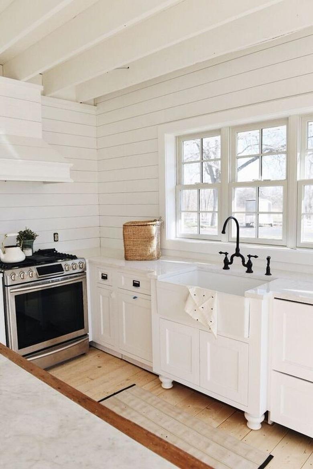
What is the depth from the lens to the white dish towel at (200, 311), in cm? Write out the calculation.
Edges: (214, 291), (214, 336)
True size parallel to the image plane ≈ 29.7 cm
Size in pixels = 336 − 291 = 45 px
Focal length ≈ 370 px
Depth = focal length × true size ÷ size in pixels = 370 × 29.7 ÷ 45 = 244.2 cm
